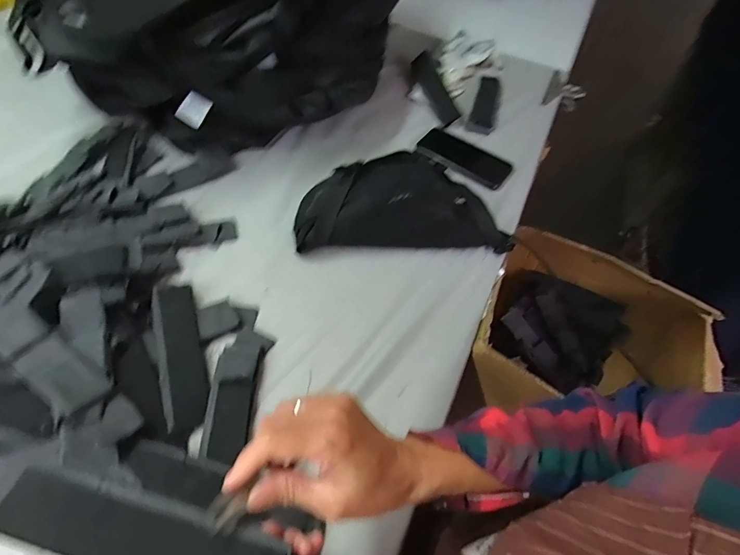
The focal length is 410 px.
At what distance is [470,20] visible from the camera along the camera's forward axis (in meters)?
1.04

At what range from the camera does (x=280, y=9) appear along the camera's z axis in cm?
52.9

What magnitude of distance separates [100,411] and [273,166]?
449mm

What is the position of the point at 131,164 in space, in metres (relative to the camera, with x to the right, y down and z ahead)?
(-0.386, -0.183, 0.655)

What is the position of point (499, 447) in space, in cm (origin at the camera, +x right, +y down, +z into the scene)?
(9.9, 13.0, 31.0)

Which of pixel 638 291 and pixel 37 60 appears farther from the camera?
pixel 638 291

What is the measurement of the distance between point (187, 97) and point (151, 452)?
51.2 centimetres

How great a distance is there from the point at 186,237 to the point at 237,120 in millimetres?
210

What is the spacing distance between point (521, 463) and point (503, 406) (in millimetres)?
231

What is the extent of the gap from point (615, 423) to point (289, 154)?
0.61 meters

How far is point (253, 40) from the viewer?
1.753 feet

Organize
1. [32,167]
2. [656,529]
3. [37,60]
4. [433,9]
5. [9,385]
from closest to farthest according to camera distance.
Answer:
[656,529] → [9,385] → [37,60] → [32,167] → [433,9]

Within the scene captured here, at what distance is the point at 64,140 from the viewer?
747 mm

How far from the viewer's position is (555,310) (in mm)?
975

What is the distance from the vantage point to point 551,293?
1014 millimetres

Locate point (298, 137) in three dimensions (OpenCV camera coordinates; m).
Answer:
(-0.129, -0.252, 0.729)

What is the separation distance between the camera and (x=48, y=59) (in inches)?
22.16

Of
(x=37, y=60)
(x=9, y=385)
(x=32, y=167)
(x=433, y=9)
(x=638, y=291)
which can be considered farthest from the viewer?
(x=433, y=9)

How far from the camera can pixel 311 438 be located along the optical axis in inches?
10.24

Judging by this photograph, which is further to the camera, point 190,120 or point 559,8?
point 559,8

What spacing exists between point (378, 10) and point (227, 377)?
63.3 cm

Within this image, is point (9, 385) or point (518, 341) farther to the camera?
point (518, 341)

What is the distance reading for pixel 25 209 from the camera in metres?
0.58
